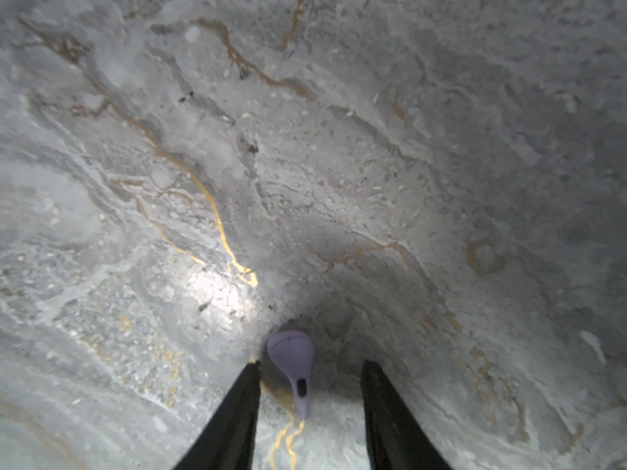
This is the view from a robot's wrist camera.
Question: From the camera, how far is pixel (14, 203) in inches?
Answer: Approx. 3.8 in

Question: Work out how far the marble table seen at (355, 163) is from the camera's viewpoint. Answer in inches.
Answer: Approx. 3.6 in

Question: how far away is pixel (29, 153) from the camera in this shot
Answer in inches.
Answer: Approx. 3.7 in

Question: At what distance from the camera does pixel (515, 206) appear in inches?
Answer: Approx. 3.6 in

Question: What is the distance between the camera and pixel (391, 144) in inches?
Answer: Approx. 3.5 in

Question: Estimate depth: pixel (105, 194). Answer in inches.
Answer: Approx. 3.8 in

